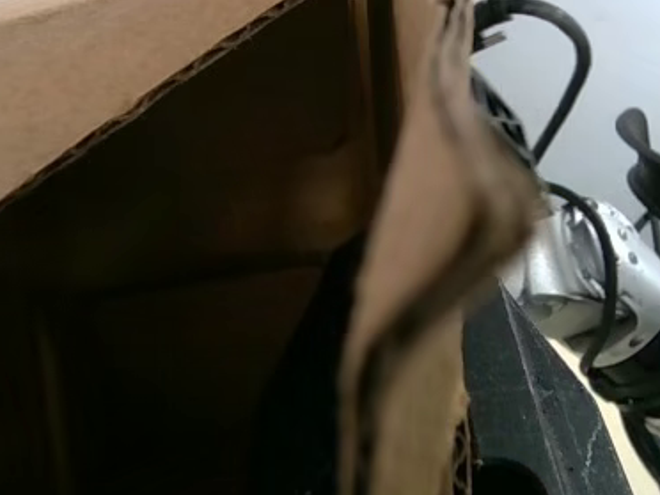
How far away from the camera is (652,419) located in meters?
0.338

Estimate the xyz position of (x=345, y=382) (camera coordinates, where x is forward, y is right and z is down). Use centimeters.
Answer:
(6.3, 0.1, 1.2)

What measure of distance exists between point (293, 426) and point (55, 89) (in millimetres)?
37

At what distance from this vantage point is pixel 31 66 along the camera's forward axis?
0.059 metres

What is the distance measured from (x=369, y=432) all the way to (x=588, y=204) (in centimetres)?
27.3

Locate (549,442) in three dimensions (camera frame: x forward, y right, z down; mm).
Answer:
(65, 20, 18)

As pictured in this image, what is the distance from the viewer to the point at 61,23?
6.1cm

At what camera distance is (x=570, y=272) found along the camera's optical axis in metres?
0.302

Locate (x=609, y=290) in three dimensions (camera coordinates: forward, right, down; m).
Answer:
(0.298, 0.119, 0.018)

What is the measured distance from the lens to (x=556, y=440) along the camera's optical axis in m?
0.065

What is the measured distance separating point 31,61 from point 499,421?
5.4cm

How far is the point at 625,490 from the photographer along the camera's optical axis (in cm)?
6.5

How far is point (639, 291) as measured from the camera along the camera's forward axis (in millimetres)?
307

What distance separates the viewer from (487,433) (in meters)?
0.067

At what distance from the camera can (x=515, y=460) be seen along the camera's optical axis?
0.064m
